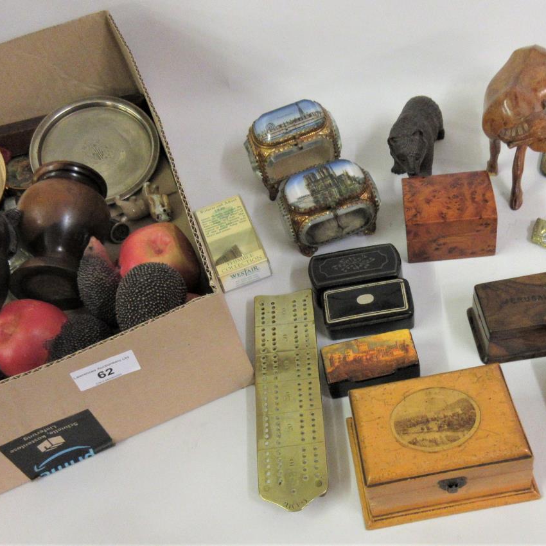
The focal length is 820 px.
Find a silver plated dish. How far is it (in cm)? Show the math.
Location: (100, 142)
Edge pixels: (37, 127), (158, 156)
Apparent size = sqrt((158 - 37)^2 + (156 - 127)^2) = 124 px
Physical size ≈ 10.7 cm
Distance from the camera = focal length * physical size / apparent size = 820 * 10.7 / 124 = 70.8 cm
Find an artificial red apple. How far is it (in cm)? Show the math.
Location: (160, 250)
Edge pixels: (123, 242), (198, 260)
Apparent size = sqrt((198 - 123)^2 + (260 - 242)^2) = 77 px
Physical size ≈ 5.6 cm
Distance from the camera = focal length * physical size / apparent size = 820 * 5.6 / 77 = 59.6 cm
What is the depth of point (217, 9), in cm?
72.0
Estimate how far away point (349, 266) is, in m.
0.613
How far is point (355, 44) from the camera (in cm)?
74.0
